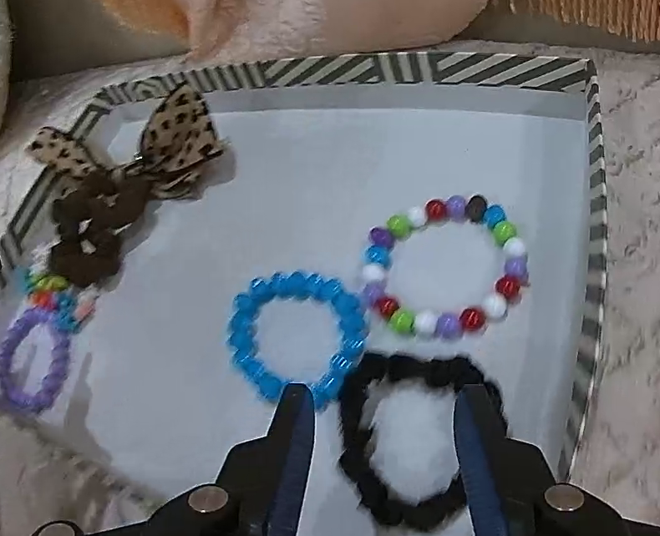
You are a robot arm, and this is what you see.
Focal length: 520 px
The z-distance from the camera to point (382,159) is 256 mm.
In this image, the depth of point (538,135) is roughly 233 mm.
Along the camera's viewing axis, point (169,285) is 260 mm out.
